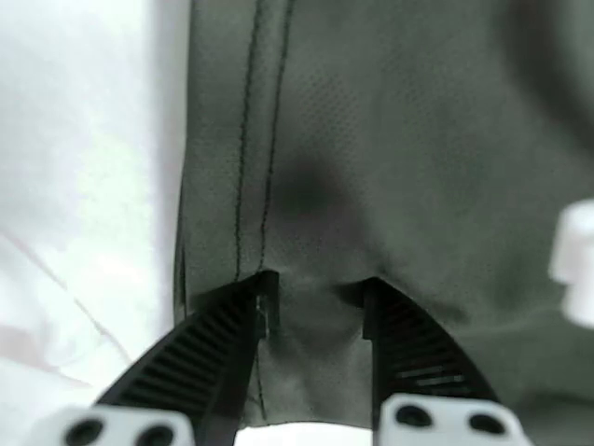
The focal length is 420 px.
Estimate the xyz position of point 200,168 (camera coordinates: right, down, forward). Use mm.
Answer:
(-24, -14, 105)

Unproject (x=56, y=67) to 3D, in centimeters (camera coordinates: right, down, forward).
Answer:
(-5.4, -3.5, 9.5)

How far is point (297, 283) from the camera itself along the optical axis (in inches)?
5.04

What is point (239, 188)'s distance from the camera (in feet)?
0.35

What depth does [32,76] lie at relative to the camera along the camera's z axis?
0.313ft

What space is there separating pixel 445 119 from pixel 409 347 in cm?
5.5

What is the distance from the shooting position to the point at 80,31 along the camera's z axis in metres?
0.09

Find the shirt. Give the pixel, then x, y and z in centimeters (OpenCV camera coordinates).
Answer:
[391,139], at (2.3, -2.1, 10.6)

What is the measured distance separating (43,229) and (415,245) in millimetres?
107

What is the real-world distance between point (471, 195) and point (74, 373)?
5.88 inches

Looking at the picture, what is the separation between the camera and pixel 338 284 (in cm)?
12.8

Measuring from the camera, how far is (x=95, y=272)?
0.13 m

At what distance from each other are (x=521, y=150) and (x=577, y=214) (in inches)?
1.13

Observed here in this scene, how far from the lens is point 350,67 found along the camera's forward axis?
0.10m

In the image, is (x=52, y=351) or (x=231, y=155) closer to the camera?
(x=231, y=155)

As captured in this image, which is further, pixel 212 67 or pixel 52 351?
pixel 52 351

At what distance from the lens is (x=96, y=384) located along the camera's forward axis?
0.16 metres
